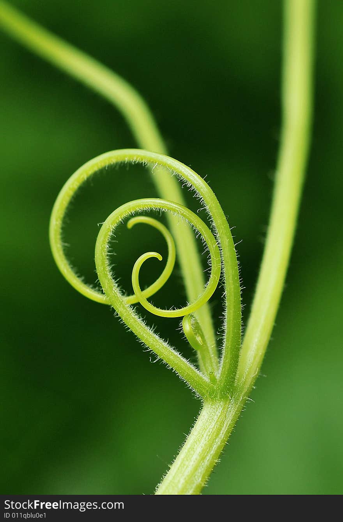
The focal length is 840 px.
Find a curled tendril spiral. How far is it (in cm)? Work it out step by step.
Location: (139, 295)
Endpoints: (98, 157), (221, 377)
Size in pixels = sqrt((221 - 98)**2 + (377 - 157)**2) = 252 px
Real size ~ 4.2 cm
Distance from the camera = focal length * real size / size in pixels = 840 * 4.2 / 252 = 14.0 cm
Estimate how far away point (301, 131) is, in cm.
19.8
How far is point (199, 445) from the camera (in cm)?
13.6
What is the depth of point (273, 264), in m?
0.165
